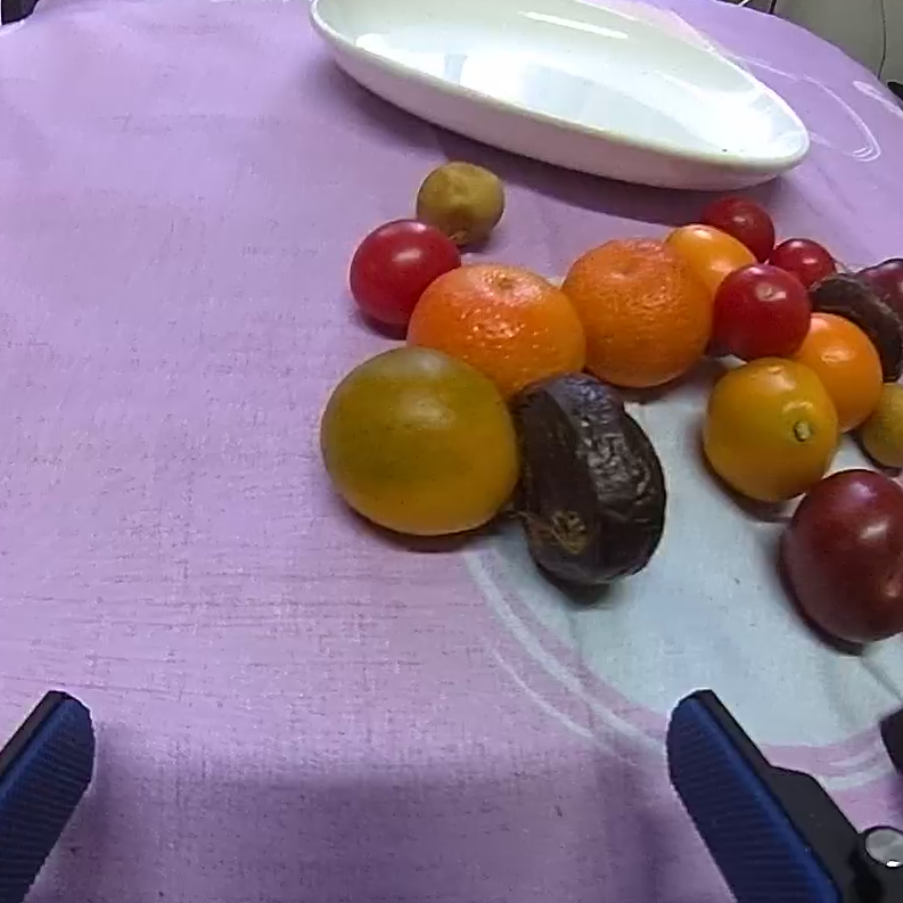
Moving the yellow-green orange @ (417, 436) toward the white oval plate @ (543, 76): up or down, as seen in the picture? Up.
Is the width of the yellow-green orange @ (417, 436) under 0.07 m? Yep.
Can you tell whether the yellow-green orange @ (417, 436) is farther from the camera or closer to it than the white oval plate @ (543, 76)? Closer.
